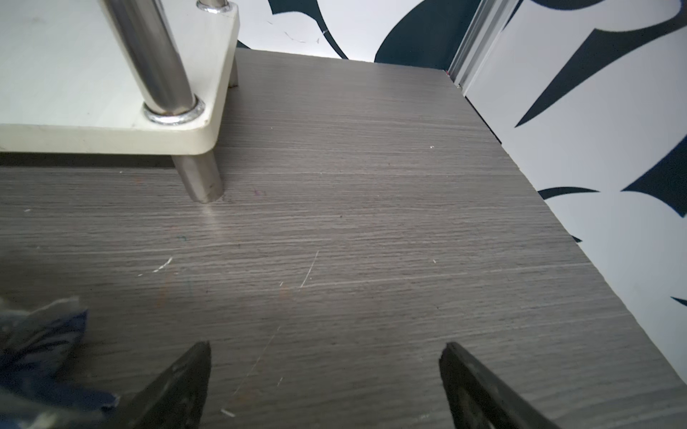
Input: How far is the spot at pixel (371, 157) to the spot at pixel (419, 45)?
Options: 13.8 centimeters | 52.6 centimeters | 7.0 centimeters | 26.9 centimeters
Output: 26.9 centimeters
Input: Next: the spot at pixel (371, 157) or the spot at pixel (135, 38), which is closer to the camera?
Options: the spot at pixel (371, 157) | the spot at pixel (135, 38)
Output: the spot at pixel (135, 38)
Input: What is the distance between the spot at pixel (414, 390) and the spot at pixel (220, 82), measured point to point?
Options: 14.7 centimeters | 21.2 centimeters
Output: 21.2 centimeters
